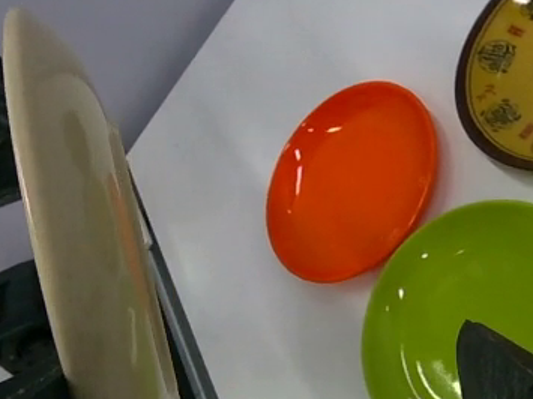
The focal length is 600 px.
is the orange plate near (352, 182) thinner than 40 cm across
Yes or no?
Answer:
Yes.
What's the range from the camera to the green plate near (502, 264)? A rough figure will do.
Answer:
About 33 cm.
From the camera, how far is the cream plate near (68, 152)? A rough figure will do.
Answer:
About 11 cm.
